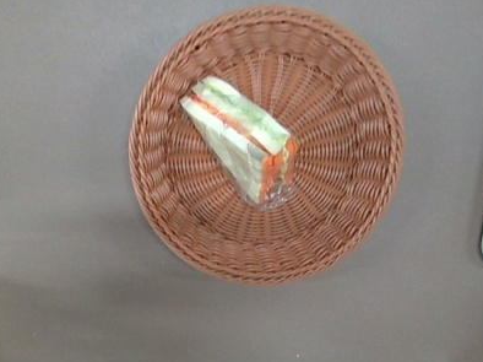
If you rescaled a life-size picture of the basket at (163,209) to the real size of the sandwich, would it get smaller?
Yes

If you rescaled a life-size picture of the basket at (163,209) to the real size of the sandwich, would it get bigger?
No

